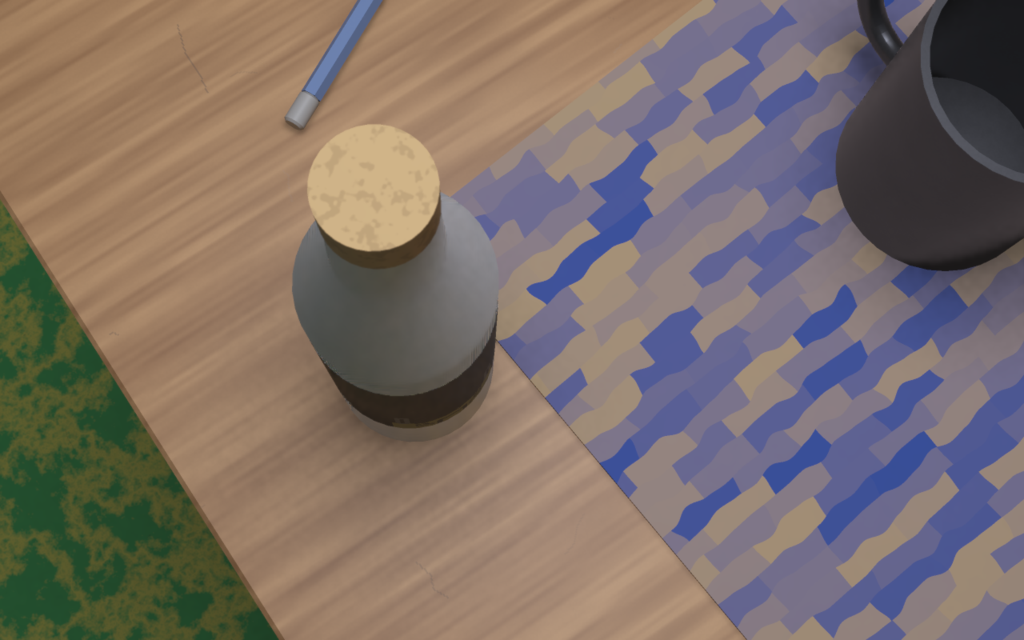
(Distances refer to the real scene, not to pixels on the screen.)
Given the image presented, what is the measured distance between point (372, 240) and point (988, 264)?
1.065ft

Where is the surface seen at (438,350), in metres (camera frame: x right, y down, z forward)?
(-0.020, 0.008, 0.402)

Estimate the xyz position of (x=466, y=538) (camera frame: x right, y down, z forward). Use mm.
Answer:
(-17, 82, 540)

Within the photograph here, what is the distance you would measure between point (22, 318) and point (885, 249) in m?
1.156

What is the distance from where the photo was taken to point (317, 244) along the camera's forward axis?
39.2cm

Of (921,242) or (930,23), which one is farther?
(921,242)

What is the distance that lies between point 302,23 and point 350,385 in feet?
0.659

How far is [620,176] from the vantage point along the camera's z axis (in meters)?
0.568

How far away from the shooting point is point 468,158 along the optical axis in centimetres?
57.0

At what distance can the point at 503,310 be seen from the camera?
1.824 feet

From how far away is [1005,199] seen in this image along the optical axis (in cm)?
47.2

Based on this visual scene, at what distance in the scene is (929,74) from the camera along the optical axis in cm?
46.1

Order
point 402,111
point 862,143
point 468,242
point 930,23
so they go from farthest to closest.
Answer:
point 402,111 → point 862,143 → point 930,23 → point 468,242

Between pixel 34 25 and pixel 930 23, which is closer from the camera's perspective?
pixel 930 23

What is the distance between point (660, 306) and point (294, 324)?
141 mm

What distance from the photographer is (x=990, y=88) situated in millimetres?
571

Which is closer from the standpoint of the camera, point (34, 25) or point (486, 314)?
point (486, 314)

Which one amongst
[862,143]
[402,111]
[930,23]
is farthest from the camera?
[402,111]

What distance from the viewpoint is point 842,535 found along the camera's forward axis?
1.777 ft

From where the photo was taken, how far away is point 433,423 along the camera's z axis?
1.654 ft

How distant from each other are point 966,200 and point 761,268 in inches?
3.85

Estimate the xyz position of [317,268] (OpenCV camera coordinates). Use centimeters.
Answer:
(-5.3, -1.4, 38.9)

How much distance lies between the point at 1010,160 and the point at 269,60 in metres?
0.297
